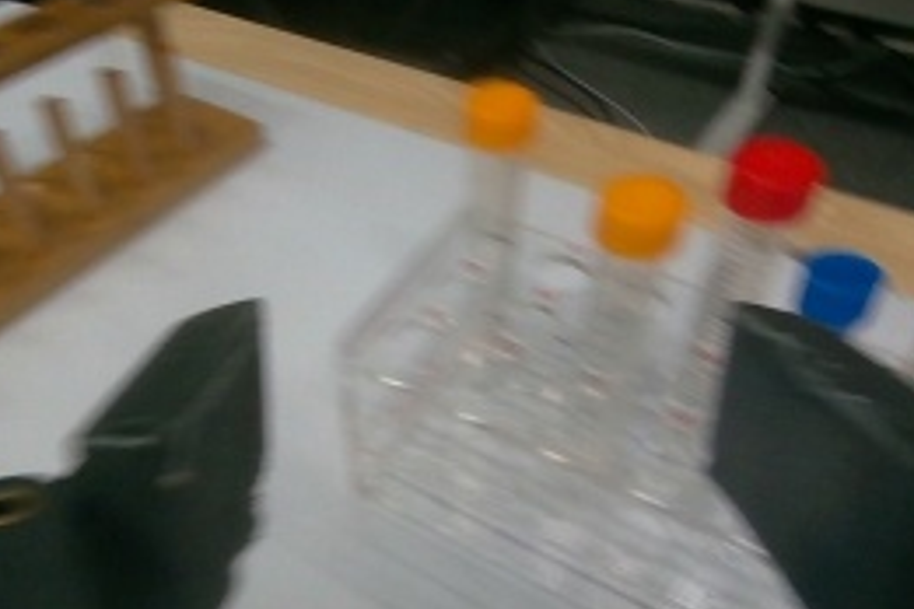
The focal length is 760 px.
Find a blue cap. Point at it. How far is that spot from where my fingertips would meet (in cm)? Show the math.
Where the fingertips would meet: at (475, 358), depth ≈ 11.2 cm
Blue cap: at (842, 278), depth ≈ 16.0 cm
Ahead = object depth − fingertip depth = 16.0 − 11.2 = 4.8 cm
Right of the fingertips ≈ 8.1 cm
Down from the fingertips ≈ -1.4 cm
Straight-line distance = √(ahead² + right² + down²) = √(4.8² + 8.1² + (-1.4)²) = 9.5 cm
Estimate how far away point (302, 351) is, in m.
0.31
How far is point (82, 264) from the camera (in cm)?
33.5
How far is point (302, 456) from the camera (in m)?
0.27
